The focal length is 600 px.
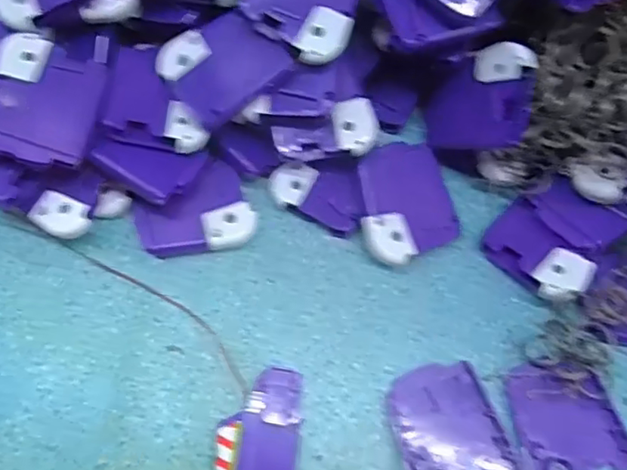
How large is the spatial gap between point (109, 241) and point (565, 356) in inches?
9.52

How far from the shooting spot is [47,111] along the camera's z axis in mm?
279

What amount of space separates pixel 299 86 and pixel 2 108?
14.3 centimetres

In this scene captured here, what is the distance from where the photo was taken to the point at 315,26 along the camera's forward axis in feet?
0.931

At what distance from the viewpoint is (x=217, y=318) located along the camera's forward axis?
1.035 ft

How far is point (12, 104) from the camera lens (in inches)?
10.72

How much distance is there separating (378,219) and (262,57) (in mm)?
103

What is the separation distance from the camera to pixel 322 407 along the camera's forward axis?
0.309m

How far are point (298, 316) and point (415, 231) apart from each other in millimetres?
76

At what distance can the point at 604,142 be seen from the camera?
29.7cm

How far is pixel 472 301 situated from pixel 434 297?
2.0 centimetres

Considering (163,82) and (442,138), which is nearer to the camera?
(163,82)

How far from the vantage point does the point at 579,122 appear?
0.300 m

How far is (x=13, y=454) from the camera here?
0.940ft

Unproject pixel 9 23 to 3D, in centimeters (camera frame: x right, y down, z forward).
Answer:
(-15.1, -10.4, 28.1)

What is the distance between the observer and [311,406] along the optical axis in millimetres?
308

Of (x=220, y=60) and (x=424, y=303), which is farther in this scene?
(x=424, y=303)

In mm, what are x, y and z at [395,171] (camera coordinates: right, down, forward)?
(43, -34, 325)

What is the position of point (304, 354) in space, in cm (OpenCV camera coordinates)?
(-0.5, 6.0, 31.6)

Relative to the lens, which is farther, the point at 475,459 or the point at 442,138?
the point at 442,138

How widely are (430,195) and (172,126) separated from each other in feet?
0.466
